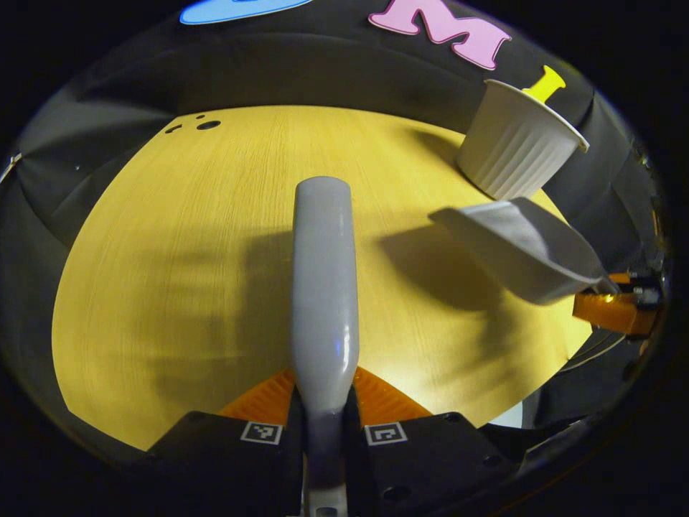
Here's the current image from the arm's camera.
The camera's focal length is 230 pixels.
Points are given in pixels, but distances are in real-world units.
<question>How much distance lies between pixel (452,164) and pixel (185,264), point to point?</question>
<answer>50.0cm</answer>
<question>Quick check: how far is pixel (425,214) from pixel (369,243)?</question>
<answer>10.6cm</answer>
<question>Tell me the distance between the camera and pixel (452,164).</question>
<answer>40.9cm</answer>
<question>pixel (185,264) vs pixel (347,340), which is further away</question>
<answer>pixel (185,264)</answer>
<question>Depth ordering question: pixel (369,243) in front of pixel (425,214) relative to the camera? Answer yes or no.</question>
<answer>yes</answer>
